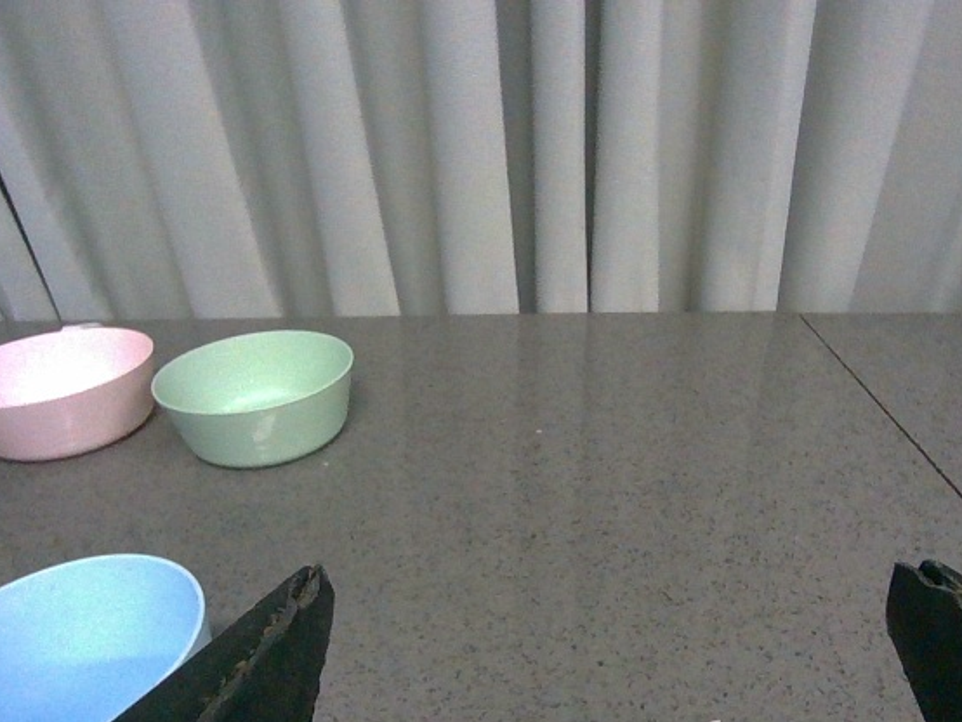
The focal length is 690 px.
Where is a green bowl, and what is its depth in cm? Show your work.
Location: (259, 415)
Edges: (170, 414), (350, 384)
Span in pixels = √((350 − 170)² + (414 − 384)²) = 182 px
Real span ≈ 10.0 cm
Depth = focal length × real span / span in pixels = 690 × 10.0 / 182 = 37.9 cm
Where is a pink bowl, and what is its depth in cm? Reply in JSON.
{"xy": [42, 382], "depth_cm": 47.1}
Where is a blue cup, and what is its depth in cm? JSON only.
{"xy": [80, 634], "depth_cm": 22.3}
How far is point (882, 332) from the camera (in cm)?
59.0
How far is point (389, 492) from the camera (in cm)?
38.8
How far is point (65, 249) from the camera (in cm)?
60.7
